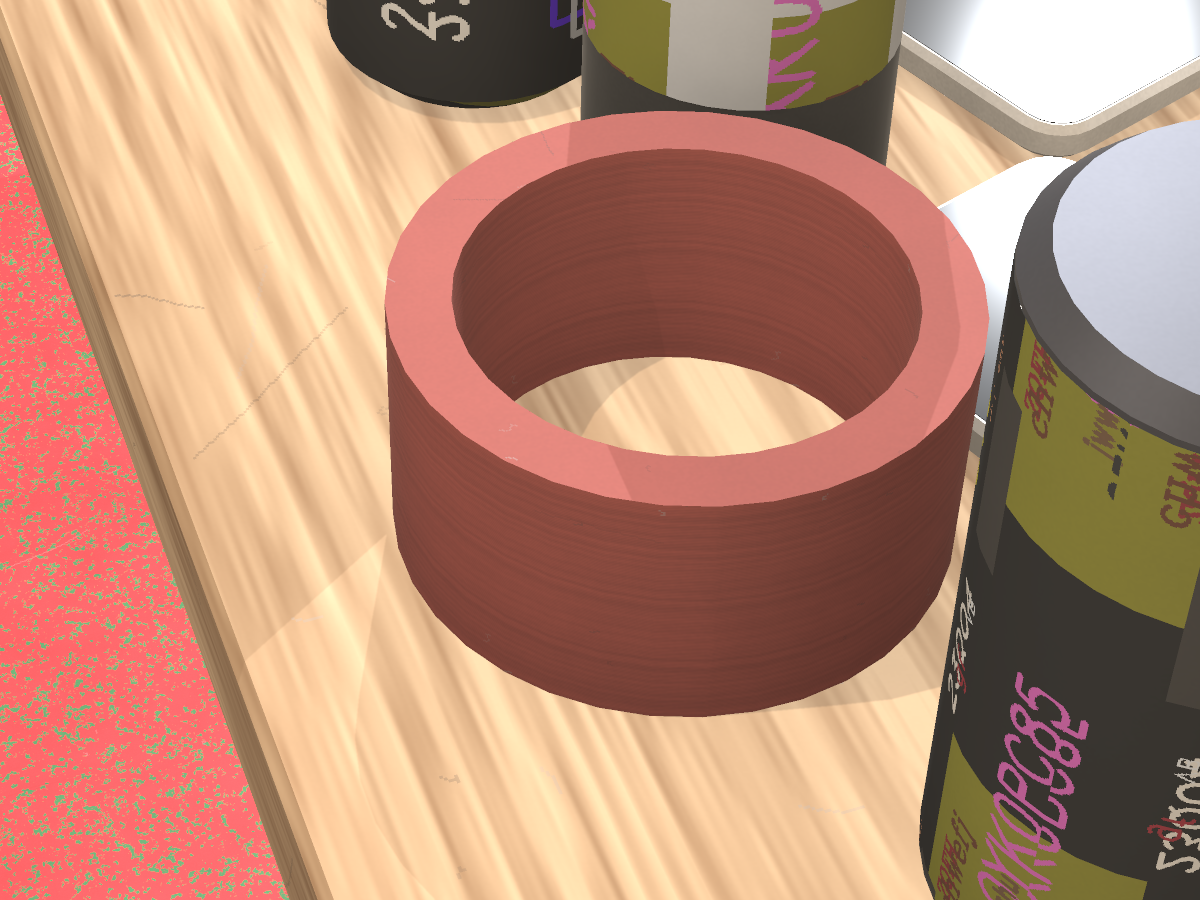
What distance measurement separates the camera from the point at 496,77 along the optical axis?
543 mm

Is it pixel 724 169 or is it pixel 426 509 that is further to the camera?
pixel 724 169

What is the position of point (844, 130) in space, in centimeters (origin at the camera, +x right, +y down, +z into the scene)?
(4.5, -5.9, 50.1)

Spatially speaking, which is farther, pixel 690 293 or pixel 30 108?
pixel 30 108

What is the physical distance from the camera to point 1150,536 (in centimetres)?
32.9

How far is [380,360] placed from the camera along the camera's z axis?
500mm

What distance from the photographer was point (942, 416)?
0.422 m

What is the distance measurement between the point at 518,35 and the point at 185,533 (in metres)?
0.130

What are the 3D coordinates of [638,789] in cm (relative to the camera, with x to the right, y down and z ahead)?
(0.6, 5.3, 42.9)

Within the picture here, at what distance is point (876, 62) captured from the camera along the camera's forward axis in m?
0.497

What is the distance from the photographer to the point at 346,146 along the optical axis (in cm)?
54.5

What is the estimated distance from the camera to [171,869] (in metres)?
1.469

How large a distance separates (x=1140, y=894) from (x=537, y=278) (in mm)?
163

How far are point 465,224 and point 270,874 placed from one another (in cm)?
106.1

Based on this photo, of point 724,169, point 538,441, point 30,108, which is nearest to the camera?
point 538,441

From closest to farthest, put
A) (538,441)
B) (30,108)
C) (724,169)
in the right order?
(538,441)
(724,169)
(30,108)

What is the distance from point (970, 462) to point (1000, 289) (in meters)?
0.039

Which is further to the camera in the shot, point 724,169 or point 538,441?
point 724,169

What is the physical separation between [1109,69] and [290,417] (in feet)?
0.614

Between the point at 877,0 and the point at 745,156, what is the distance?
4.2 cm

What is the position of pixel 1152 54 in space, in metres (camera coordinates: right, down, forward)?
(0.113, -0.081, 0.560)

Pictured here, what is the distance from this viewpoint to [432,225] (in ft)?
1.484

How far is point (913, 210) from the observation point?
0.458m
